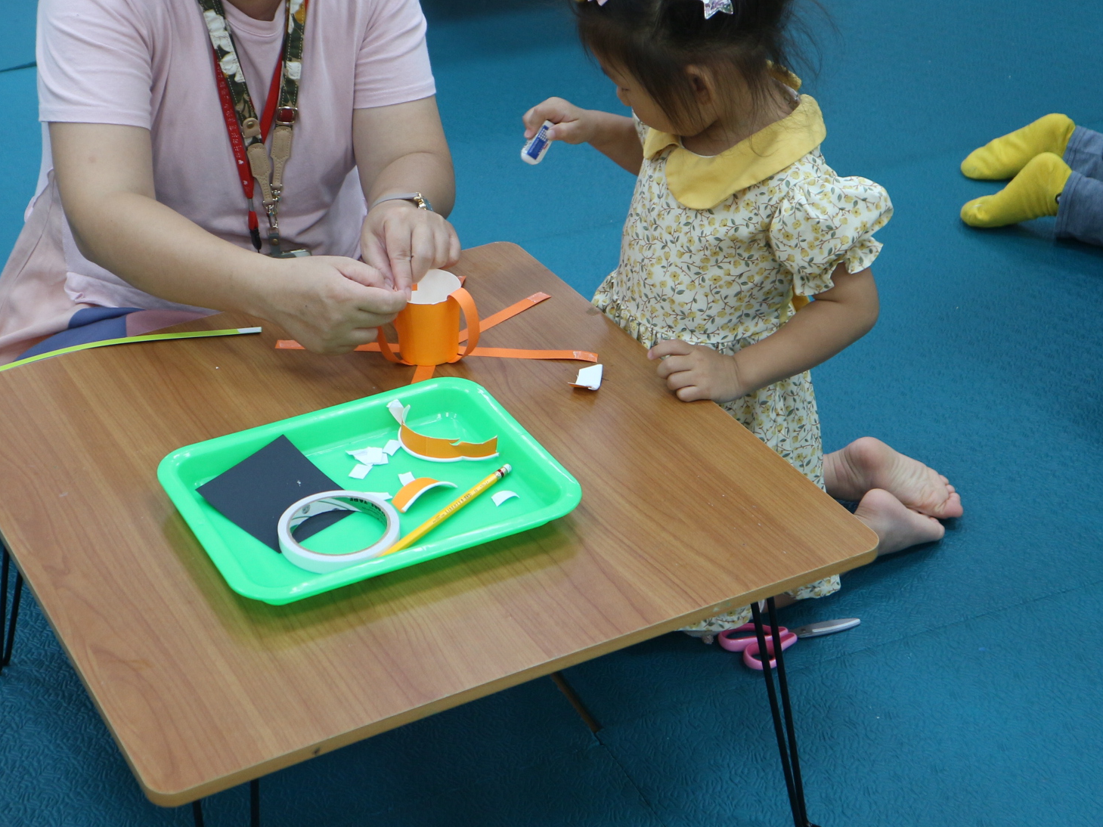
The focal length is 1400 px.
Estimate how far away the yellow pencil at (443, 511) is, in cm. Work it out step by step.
Edge pixels: (391, 552), (510, 465)
Real size across the line of sight: about 13.8 cm
Apparent size = sqrt((510 - 391)^2 + (552 - 465)^2) = 147 px
Distance = focal length * real size / apparent size = 1400 * 13.8 / 147 = 131.4 cm
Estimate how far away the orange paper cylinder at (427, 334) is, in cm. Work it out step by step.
Edge pixels: (427, 304), (427, 364)
Real size across the line of sight: about 6.5 cm
Apparent size = 364 - 304 = 60 px
Distance = focal length * real size / apparent size = 1400 * 6.5 / 60 = 151.7 cm
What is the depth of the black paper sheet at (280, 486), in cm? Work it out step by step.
Edge pixels: (197, 488), (346, 515)
Real size across the line of sight: about 14.3 cm
Apparent size = sqrt((346 - 197)^2 + (515 - 488)^2) = 151 px
Distance = focal length * real size / apparent size = 1400 * 14.3 / 151 = 132.6 cm
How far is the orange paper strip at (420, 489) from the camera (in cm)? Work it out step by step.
Edge pixels: (398, 511), (452, 483)
Real size across the line of sight: about 5.7 cm
Apparent size = sqrt((452 - 398)^2 + (511 - 483)^2) = 61 px
Distance = focal length * real size / apparent size = 1400 * 5.7 / 61 = 130.8 cm
